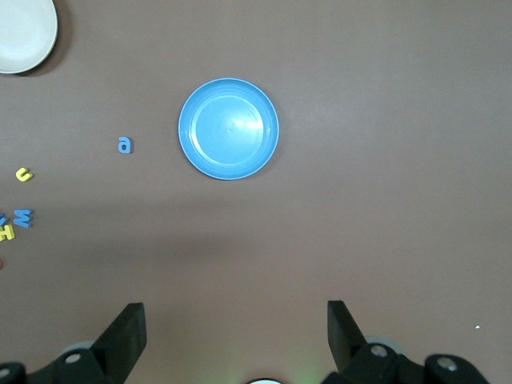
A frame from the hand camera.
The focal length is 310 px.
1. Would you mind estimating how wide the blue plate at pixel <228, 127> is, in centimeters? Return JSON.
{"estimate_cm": 20}
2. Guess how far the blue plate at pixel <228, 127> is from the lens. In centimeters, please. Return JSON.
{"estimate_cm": 62}
